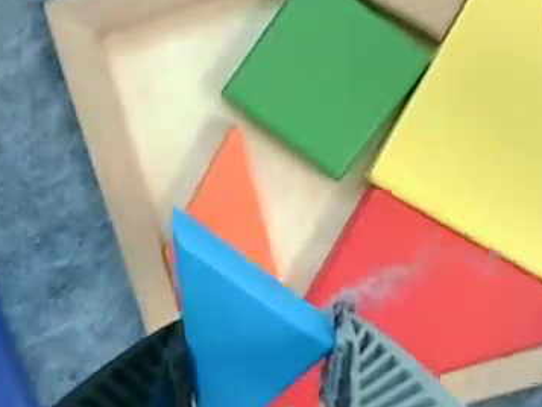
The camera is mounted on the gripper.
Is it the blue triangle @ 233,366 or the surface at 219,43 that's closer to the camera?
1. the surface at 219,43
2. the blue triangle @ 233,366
2
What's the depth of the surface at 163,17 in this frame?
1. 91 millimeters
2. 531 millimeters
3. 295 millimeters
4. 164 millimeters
4
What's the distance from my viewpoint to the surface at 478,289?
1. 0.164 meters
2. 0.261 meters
1
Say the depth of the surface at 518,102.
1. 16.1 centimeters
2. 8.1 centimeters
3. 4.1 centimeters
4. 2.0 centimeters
1
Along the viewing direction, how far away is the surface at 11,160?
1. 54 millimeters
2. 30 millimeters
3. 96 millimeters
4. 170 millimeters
4
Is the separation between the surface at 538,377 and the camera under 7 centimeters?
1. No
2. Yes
1
